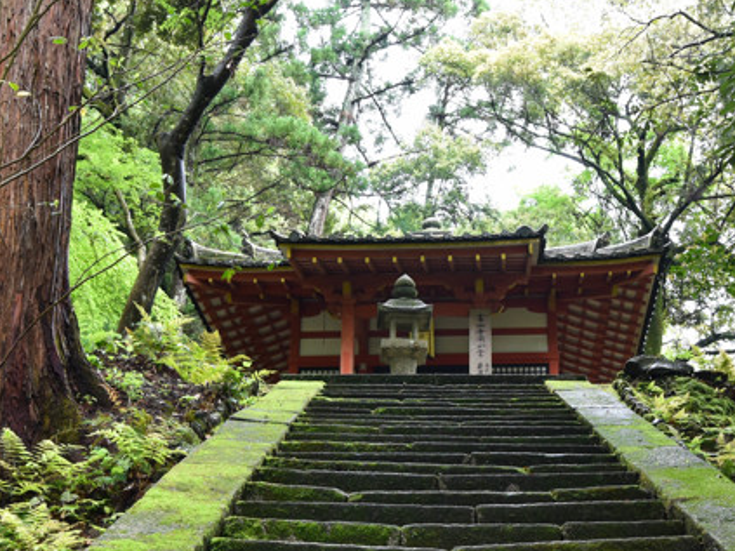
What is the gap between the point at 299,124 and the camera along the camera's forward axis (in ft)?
57.8

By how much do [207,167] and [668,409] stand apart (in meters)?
12.9

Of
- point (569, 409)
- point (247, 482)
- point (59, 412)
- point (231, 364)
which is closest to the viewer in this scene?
point (247, 482)

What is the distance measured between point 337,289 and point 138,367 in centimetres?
379

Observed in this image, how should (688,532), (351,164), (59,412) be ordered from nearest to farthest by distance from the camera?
(688,532), (59,412), (351,164)

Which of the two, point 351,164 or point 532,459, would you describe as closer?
point 532,459

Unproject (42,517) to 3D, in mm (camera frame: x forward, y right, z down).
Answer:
(4860, -1747, 1311)

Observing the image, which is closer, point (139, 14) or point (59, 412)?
point (59, 412)

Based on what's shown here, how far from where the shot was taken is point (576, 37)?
19.5 metres

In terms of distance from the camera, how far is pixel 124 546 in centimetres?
415

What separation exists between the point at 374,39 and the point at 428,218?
482cm

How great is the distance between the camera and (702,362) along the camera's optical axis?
13.4m

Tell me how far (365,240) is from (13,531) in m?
8.40

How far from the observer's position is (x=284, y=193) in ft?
70.2

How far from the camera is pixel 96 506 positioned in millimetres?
5419

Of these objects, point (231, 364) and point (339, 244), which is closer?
point (231, 364)

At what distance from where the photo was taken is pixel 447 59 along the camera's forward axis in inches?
848

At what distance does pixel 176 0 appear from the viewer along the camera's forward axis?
1279cm

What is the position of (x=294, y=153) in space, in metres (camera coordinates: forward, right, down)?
(18.74, -1.46, -2.44)

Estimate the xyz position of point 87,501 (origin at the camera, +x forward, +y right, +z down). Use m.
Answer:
(5.42, -1.68, 1.37)

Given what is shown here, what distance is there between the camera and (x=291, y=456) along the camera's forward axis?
626cm

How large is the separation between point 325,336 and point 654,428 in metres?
8.49

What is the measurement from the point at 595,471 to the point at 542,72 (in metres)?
15.3
